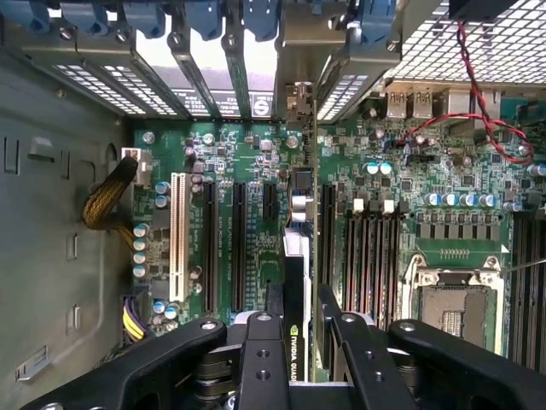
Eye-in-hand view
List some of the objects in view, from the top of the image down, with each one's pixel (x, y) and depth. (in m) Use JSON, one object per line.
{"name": "blue plastic latch", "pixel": [204, 16], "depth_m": 0.113}
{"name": "blue plastic latch", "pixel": [261, 17], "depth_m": 0.114}
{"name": "blue plastic latch", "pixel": [375, 17], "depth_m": 0.114}
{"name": "blue plastic latch", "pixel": [89, 18], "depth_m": 0.113}
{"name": "blue plastic latch", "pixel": [149, 19], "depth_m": 0.115}
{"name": "black yellow cable bundle", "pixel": [97, 214], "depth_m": 0.168}
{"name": "green motherboard", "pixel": [421, 230], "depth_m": 0.235}
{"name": "black yellow cable bundle", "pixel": [136, 330], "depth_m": 0.198}
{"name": "metal slot cover", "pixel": [28, 369], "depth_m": 0.143}

